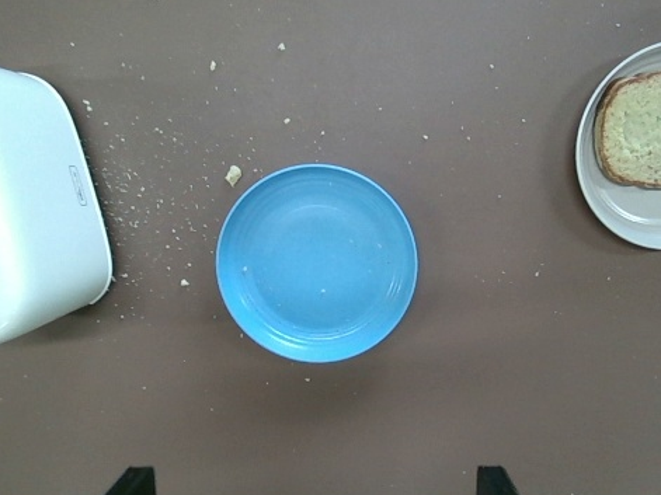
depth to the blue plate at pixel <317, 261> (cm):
55.5
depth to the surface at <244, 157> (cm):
54.9
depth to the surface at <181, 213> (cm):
55.9
